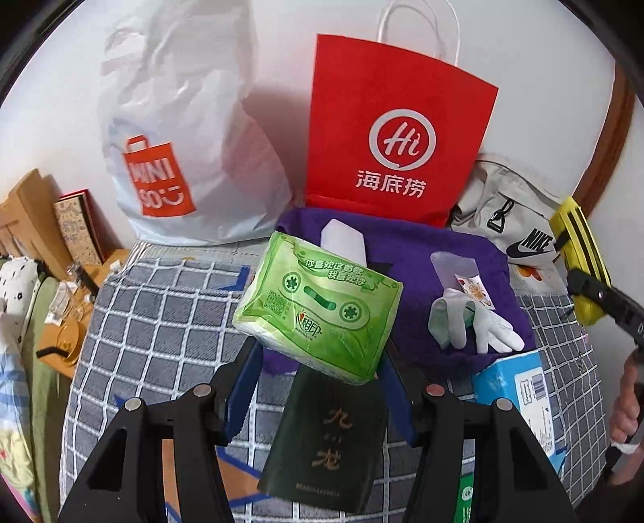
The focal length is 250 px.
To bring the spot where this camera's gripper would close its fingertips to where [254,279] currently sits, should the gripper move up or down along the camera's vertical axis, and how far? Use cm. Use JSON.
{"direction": "up", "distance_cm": 3.5}

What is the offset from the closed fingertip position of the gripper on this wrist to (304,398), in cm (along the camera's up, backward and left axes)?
(-5.2, -3.6, 1.0)

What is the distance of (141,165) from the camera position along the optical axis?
0.614 ft

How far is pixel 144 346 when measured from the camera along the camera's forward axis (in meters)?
0.224

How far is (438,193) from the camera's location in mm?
308

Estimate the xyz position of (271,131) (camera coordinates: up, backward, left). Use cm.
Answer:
(23.5, -33.8, 7.4)

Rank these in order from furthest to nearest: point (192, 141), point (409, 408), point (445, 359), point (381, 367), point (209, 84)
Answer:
point (445, 359) > point (192, 141) > point (209, 84) > point (381, 367) > point (409, 408)

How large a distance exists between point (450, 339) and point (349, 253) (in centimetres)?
15.5

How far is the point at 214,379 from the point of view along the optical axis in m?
0.082

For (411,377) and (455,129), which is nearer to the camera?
(411,377)

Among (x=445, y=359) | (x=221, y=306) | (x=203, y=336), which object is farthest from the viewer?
(x=221, y=306)

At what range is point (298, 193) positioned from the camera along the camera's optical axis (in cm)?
36.0

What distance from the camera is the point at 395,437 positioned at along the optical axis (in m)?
0.200

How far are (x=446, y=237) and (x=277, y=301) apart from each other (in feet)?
1.082

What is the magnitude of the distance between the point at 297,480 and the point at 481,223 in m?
0.426

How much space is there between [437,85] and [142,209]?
380mm

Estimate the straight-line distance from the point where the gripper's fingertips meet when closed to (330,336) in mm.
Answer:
29

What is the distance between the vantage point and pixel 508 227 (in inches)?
12.65

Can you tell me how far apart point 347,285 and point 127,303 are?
288mm

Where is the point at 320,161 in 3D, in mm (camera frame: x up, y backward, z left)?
(150, -290, -3)

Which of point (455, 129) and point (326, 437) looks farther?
point (455, 129)

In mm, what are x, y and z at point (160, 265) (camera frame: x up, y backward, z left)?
(19, -287, 213)

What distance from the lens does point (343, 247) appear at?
28.6cm

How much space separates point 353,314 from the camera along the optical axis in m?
0.109

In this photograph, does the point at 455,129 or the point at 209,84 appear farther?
the point at 455,129

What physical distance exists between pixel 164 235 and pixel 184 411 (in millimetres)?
304

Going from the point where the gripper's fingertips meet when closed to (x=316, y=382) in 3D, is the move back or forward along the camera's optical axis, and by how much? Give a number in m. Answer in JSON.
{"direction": "forward", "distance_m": 0.044}
